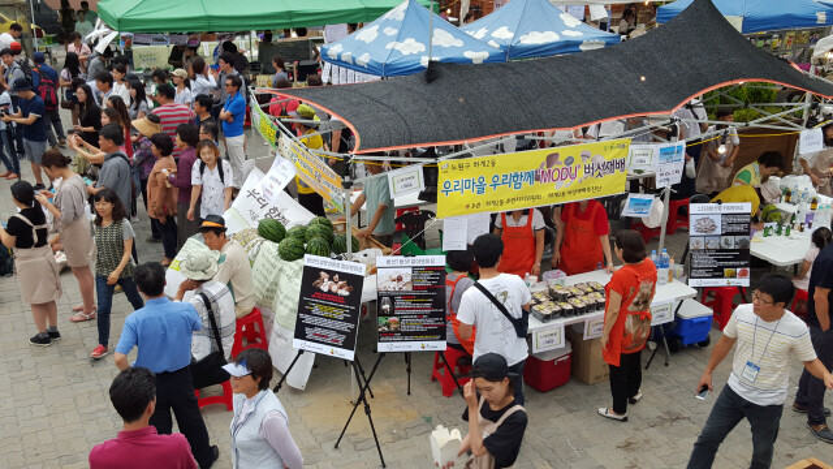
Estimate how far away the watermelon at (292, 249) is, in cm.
698.8
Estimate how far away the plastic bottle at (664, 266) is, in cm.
728.1
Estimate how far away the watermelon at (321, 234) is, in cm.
722.3
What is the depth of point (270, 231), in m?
7.523
